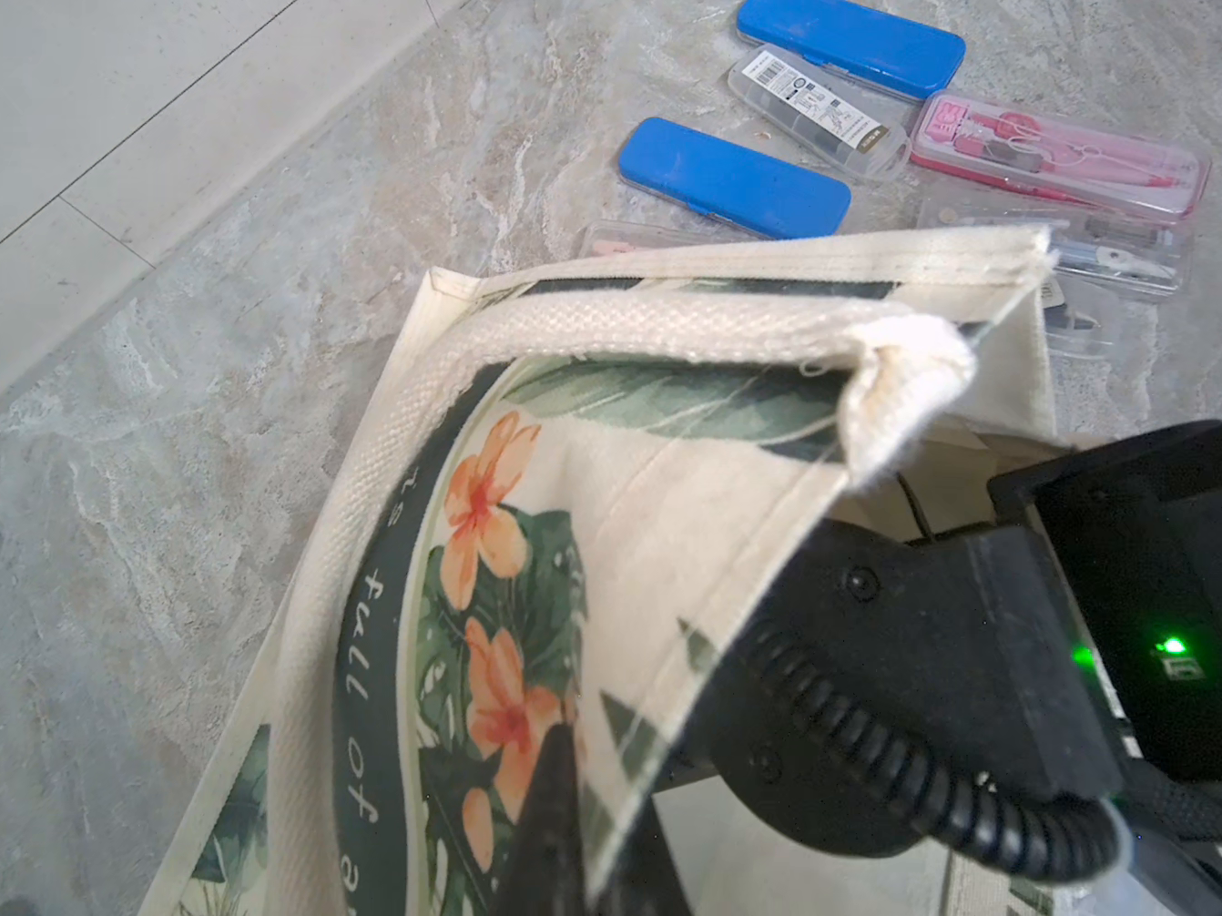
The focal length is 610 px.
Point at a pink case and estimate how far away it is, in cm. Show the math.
Pixel: (993, 144)
Endpoints: (1050, 198), (1068, 121)
Apparent span = sqrt((1068 - 1050)^2 + (198 - 121)^2) = 79 px
Real span ≈ 5.0 cm
Distance from the camera = focal length * real span / apparent span = 610 * 5.0 / 79 = 38.6 cm
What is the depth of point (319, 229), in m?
0.489
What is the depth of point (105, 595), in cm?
40.6
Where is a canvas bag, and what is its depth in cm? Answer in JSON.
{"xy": [629, 417], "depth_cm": 10.5}
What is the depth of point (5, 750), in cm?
38.0
